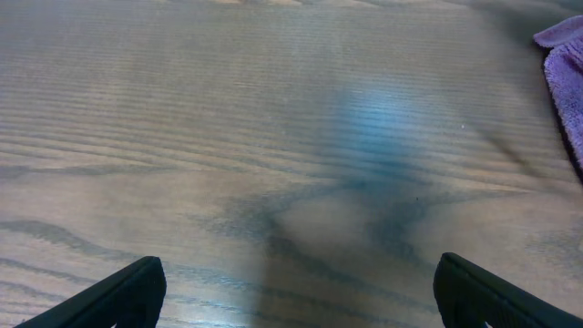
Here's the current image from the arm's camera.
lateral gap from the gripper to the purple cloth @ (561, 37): 22.6 centimetres to the right
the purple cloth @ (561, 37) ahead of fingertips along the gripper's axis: 19.9 centimetres
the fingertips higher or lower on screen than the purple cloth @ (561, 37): lower
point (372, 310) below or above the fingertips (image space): below
